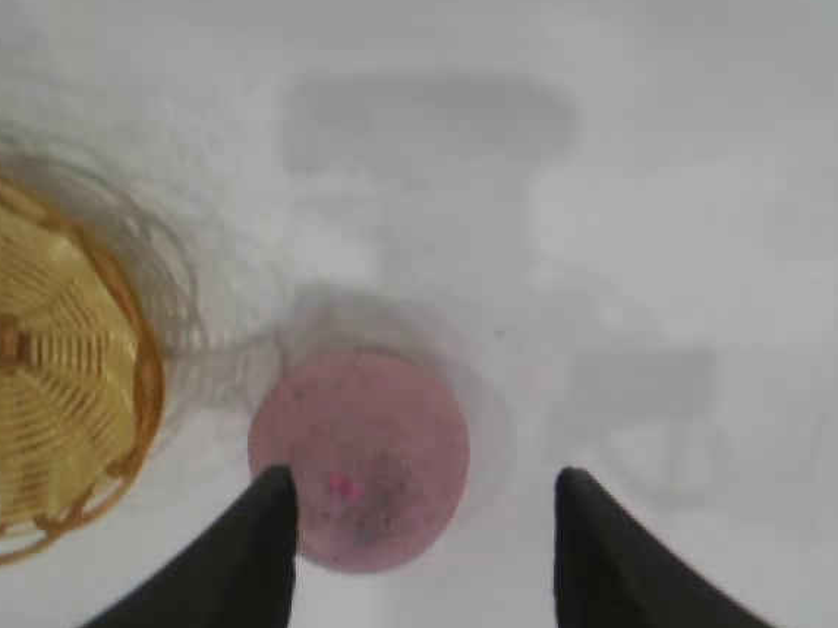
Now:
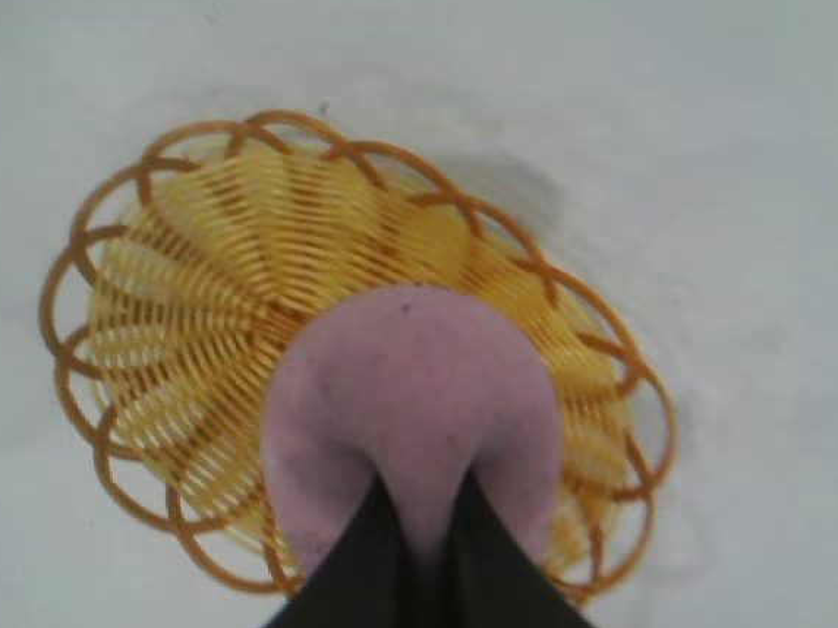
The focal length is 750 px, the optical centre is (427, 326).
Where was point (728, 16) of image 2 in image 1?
out of view
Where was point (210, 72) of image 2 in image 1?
out of view
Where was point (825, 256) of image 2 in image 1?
[321, 71]
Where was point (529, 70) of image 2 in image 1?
out of view
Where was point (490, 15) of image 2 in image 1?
out of view
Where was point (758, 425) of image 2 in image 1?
[317, 265]
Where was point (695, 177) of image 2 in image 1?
[160, 29]
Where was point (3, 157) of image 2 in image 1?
out of view
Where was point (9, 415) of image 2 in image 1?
out of view
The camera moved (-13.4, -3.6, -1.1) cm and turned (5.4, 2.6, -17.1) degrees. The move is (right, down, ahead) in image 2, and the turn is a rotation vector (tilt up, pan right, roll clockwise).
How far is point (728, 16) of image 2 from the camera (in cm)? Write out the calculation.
In image 1: out of view, so can't triangulate
Depth by eye ≈ 21.6 cm
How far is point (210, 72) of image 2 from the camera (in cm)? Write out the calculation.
In image 1: out of view, so can't triangulate
Depth by eye ≈ 21.8 cm
